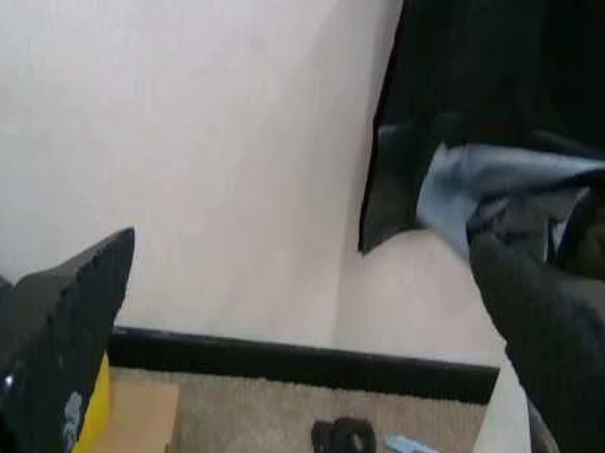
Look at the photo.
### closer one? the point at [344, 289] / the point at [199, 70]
the point at [199, 70]

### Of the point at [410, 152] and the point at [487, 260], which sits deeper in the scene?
the point at [410, 152]

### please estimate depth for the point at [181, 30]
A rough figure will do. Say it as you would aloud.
forty-six centimetres

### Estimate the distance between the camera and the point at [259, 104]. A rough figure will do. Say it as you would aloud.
forty-nine centimetres

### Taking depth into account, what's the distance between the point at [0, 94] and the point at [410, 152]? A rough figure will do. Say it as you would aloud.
forty-six centimetres

